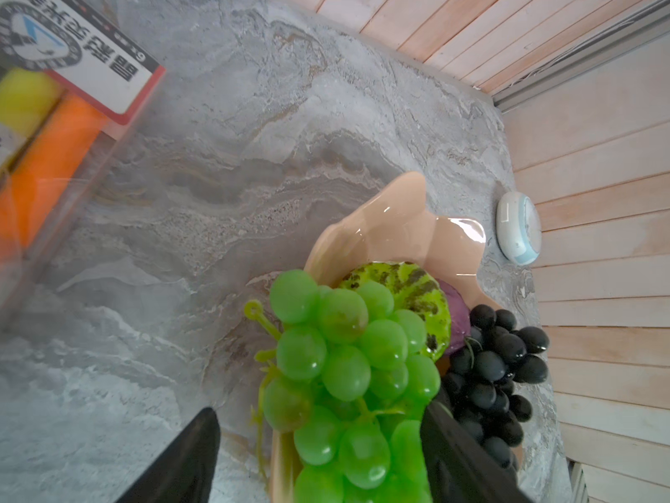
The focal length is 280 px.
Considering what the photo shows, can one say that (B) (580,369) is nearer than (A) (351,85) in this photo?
No

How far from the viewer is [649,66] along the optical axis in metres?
0.48

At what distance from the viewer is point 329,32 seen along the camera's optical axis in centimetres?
25.4

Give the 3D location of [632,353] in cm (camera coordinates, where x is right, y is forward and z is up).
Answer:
(54.2, 54.2, -17.4)

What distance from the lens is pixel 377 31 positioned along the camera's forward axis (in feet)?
1.09

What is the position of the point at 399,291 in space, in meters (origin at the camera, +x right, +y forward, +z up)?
(0.034, 0.154, -0.021)

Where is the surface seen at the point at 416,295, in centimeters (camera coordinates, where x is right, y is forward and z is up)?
(4.3, 15.3, -2.2)

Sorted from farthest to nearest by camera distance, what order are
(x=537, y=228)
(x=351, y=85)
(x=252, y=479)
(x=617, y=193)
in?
1. (x=617, y=193)
2. (x=537, y=228)
3. (x=351, y=85)
4. (x=252, y=479)

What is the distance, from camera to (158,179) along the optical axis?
145 millimetres

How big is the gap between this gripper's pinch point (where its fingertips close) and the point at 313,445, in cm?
1.4

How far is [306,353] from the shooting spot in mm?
96

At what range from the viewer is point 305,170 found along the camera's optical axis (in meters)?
0.21

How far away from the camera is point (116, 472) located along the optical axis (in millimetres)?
117

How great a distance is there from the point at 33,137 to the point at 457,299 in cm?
24.6

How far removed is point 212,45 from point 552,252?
2.237 ft

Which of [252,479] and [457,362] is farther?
[457,362]

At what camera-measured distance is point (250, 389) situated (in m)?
0.16

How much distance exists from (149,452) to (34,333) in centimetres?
7.0

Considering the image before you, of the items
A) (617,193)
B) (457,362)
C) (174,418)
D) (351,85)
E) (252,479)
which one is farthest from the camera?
(617,193)

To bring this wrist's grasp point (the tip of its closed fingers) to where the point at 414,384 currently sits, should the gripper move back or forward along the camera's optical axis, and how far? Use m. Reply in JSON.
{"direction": "forward", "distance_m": 0.028}

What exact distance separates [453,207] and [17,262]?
38.8 cm

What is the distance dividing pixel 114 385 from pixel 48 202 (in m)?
0.08

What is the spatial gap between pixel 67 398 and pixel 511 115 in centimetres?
75.8

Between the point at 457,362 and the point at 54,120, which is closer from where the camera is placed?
the point at 54,120

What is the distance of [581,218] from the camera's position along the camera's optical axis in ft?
1.85

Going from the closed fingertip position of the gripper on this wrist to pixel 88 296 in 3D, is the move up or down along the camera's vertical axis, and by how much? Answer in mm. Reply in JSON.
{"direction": "up", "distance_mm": 35}

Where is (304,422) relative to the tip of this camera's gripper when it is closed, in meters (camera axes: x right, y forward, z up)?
(-0.005, 0.008, -0.005)
